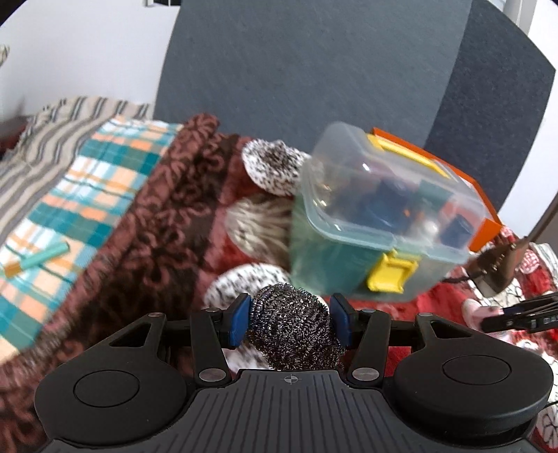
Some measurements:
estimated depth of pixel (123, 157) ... 15 in
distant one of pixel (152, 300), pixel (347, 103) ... pixel (347, 103)
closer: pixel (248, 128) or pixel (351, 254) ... pixel (351, 254)
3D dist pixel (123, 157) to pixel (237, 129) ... 9 in
